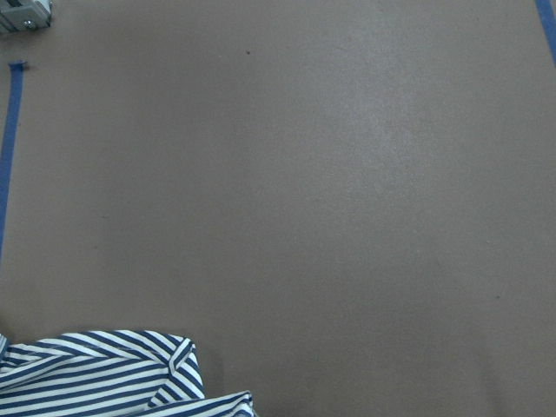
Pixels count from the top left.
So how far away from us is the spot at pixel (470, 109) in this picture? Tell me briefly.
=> The spot at pixel (470, 109) sits about 271 millimeters away.
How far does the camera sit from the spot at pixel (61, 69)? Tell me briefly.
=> Estimated at 317 millimeters.
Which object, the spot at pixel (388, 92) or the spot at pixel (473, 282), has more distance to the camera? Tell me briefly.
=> That's the spot at pixel (388, 92).
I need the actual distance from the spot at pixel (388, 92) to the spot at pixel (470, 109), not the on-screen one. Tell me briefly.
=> About 55 millimeters apart.
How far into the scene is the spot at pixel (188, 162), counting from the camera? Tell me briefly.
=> Roughly 282 millimeters from the viewpoint.
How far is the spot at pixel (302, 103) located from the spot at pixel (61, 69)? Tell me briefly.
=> Around 195 millimeters.
